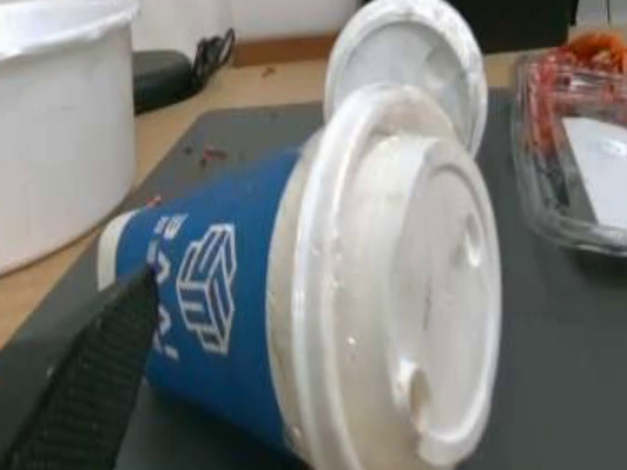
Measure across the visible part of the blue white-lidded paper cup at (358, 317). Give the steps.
True size ≈ 9.7 cm
Endpoints: (198, 403), (497, 244)
Apparent size = √((497 - 198)² + (403 - 244)²) = 339 px
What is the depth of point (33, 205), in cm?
31.1
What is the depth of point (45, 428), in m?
0.077
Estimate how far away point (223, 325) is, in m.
0.152
